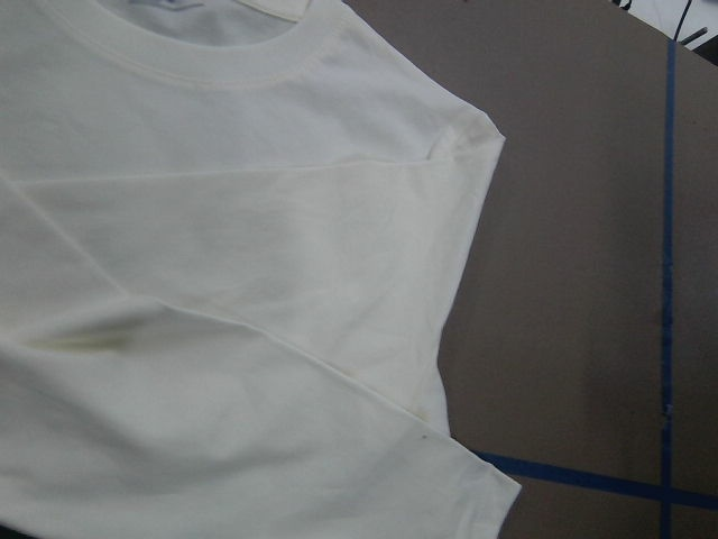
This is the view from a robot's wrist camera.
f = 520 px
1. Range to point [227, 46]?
around 0.304 m
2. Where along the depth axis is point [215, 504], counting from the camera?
around 0.251 m
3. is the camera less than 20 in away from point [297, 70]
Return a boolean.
true
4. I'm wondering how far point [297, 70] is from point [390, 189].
around 0.092 m
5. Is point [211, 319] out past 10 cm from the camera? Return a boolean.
true
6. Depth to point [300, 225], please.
around 0.298 m
